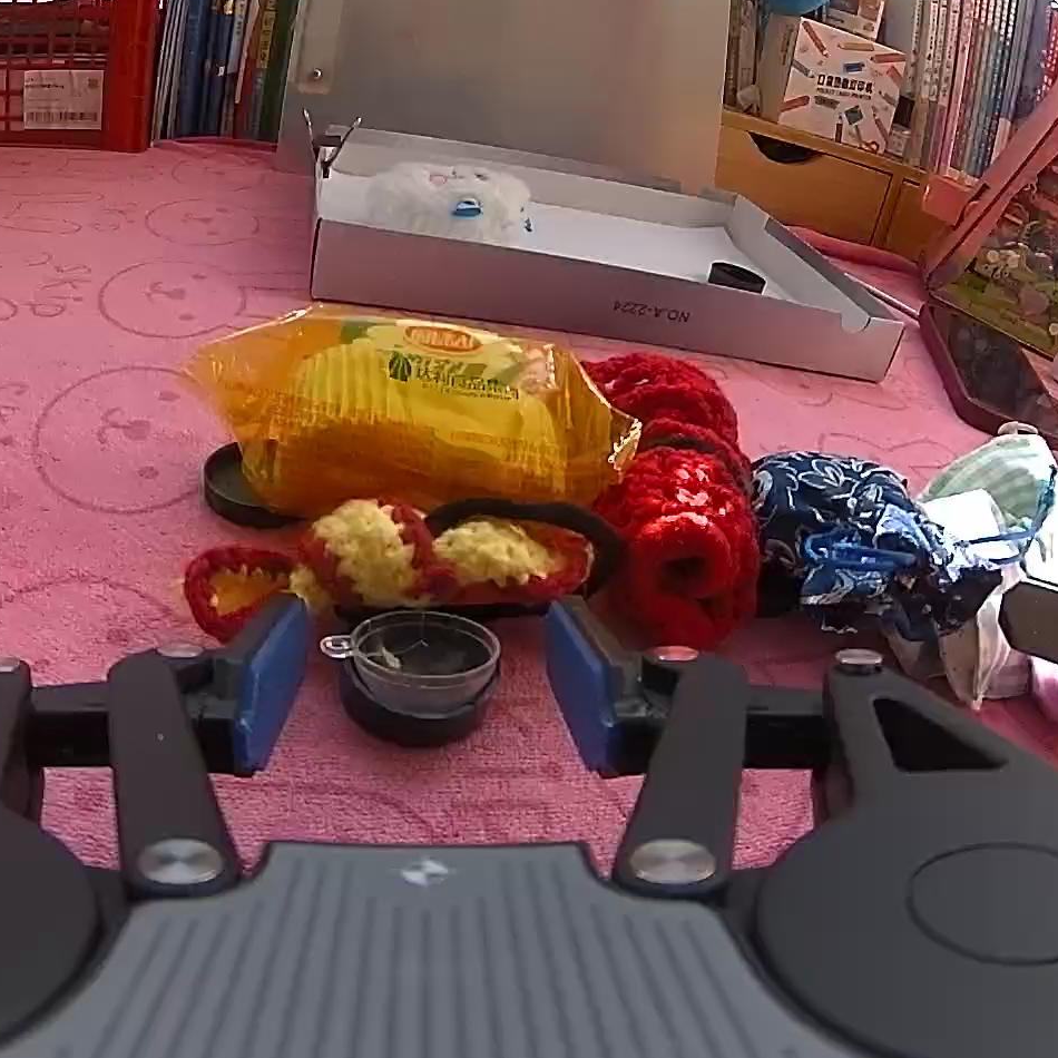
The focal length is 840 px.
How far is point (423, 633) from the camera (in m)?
0.176
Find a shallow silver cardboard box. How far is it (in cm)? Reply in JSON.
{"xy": [649, 281], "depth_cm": 35.3}
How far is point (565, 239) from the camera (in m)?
0.487
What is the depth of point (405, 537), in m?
0.179
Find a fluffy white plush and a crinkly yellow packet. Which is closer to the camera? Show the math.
Fluffy white plush: at (451, 201), depth: about 40.8 cm
Crinkly yellow packet: at (340, 407), depth: about 18.8 cm
Comparison: 18.8 < 40.8
Closer to the camera: crinkly yellow packet
